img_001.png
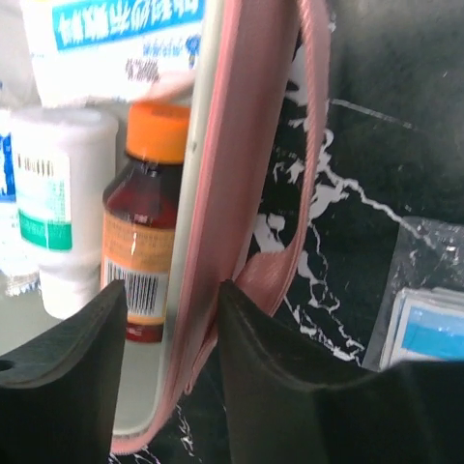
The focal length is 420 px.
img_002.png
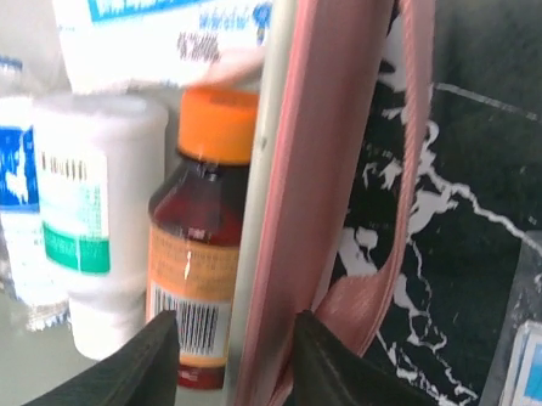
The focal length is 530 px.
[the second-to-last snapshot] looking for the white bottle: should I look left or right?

Left

